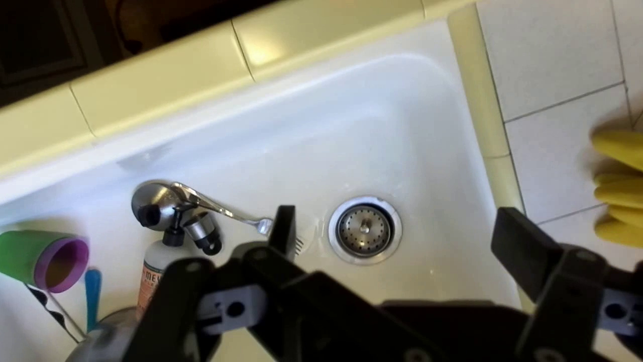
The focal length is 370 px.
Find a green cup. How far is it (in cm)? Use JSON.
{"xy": [61, 262], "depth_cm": 53.3}
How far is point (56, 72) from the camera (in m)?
1.339
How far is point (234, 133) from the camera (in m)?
0.495
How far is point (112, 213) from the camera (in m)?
0.543
